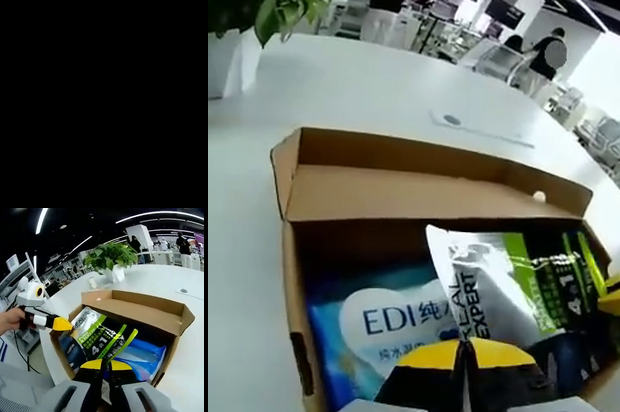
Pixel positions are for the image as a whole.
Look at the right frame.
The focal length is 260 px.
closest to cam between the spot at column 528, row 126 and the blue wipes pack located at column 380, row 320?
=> blue wipes pack located at column 380, row 320
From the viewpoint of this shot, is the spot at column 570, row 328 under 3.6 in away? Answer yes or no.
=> no
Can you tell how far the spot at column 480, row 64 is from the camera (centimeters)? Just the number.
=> 270.8
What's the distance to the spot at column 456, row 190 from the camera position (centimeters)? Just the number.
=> 26.3
